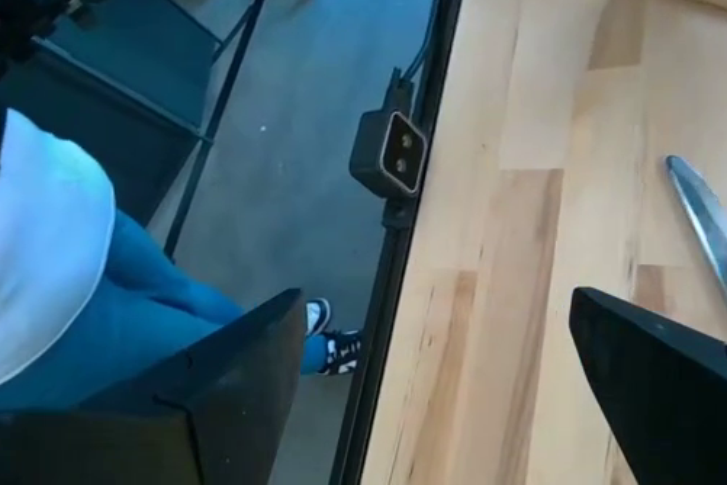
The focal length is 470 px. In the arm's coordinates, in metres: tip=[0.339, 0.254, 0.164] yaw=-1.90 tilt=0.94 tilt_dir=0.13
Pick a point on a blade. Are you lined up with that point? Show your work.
Blade: pixel (720, 266)
Spot straight below the gripper: (591, 387)
Gap right in the picture ~ 0.070 m
Gap up in the picture ~ 0.052 m
Picture right, in the arm's axes = (cos(yaw), sin(yaw)) = (cos(-1.90), sin(-1.90)) = (-0.323, -0.946)
Picture up, in the arm's axes = (-sin(yaw), cos(yaw)) = (0.946, -0.323)
Move = gap right * picture right + gap up * picture up = 0.070 * (-0.323, -0.946) + 0.052 * (0.946, -0.323) = (0.027, -0.083) m
Goal = tip + move = (0.339, 0.254) + (0.027, -0.083) = (0.366, 0.171) m
Distance to move = sqrt(0.027**2 + (-0.083)**2) = 0.087 m
Lined up (within 0.02 m)? 0.087 >= 0.02, so no
